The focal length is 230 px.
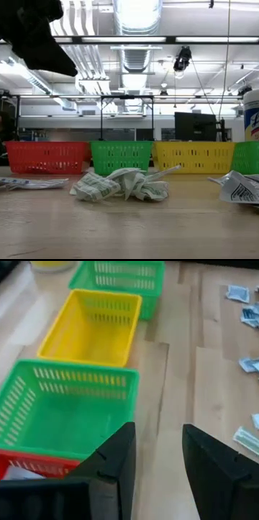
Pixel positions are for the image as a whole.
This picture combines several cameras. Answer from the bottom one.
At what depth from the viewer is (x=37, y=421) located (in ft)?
0.994

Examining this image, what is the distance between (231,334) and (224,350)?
4.4 cm

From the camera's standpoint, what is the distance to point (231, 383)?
0.333m

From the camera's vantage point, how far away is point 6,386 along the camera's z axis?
0.270 m

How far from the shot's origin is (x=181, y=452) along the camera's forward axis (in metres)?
0.276

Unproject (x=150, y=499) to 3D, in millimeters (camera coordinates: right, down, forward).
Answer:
(22, 117, 247)

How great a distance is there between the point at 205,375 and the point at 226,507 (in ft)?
0.979

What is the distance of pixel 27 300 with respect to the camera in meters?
0.458

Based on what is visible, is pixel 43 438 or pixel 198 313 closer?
pixel 43 438

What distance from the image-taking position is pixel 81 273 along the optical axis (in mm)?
424

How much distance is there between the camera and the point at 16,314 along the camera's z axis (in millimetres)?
434

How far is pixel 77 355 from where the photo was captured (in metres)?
0.367

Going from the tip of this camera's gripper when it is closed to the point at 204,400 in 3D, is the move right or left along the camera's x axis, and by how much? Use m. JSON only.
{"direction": "right", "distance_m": 0.088}

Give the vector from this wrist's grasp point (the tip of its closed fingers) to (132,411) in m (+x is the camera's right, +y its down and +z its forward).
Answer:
(-0.012, 0.002, 0.137)

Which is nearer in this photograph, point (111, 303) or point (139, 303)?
point (139, 303)

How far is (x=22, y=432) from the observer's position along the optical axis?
29.0 centimetres

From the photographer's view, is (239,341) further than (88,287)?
No

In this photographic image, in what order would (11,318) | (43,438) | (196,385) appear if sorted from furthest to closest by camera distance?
(11,318) > (196,385) > (43,438)

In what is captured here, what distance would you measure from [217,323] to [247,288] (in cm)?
14.5

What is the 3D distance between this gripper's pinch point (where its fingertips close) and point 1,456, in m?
0.183

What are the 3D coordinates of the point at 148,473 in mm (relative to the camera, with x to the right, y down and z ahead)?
(21, 95, 263)

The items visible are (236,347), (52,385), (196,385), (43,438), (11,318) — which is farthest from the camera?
(11,318)

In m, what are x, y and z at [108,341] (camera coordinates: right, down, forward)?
(-0.033, -0.081, 0.387)

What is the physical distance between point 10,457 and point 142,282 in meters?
0.385

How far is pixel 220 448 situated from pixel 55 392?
0.277 m

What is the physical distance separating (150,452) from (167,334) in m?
0.211

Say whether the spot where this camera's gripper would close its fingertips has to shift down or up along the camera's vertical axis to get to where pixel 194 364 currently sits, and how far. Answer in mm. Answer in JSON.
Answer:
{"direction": "up", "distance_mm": 60}
